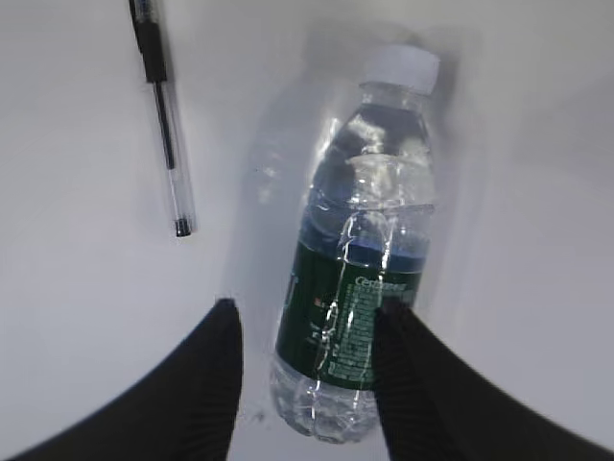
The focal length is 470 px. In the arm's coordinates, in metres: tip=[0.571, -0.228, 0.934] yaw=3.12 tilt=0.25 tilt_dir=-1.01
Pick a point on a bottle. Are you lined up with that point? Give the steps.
Bottle: at (363, 237)
Where the gripper would land: (327, 231)
Error right in the picture ≈ 0.015 m
Error up in the picture ≈ -0.002 m
Picture right, in the arm's axes = (cos(yaw), sin(yaw)) = (cos(3.12), sin(3.12)) = (-1.000, 0.022)
Picture up, in the arm's axes = (-sin(yaw), cos(yaw)) = (-0.022, -1.000)
Move = error right * picture right + error up * picture up = 0.015 * (-1.000, 0.022) + (-0.002) * (-0.022, -1.000) = (-0.015, 0.002) m
New position = tip + move = (0.571, -0.228) + (-0.015, 0.002) = (0.556, -0.226) m
Distance to move = sqrt((-0.015)^2 + 0.002^2) = 0.015 m
Lined up (within 0.02 m)? 0.015 < 0.02, so yes
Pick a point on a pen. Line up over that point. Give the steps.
Pen: at (141, 19)
Where the gripper would land: (327, 231)
Error right in the picture ≈ -0.100 m
Error up in the picture ≈ 0.094 m
Picture right, in the arm's axes = (cos(yaw), sin(yaw)) = (cos(3.12), sin(3.12)) = (-1.000, 0.022)
Picture up, in the arm's axes = (-sin(yaw), cos(yaw)) = (-0.022, -1.000)
Move = error right * picture right + error up * picture up = -0.100 * (-1.000, 0.022) + 0.094 * (-0.022, -1.000) = (0.098, -0.096) m
New position = tip + move = (0.571, -0.228) + (0.098, -0.096) = (0.669, -0.324) m
Distance to move = sqrt(0.098^2 + (-0.096)^2) = 0.137 m
Lined up before the move (within 0.02 m)? 0.137 >= 0.02, so no
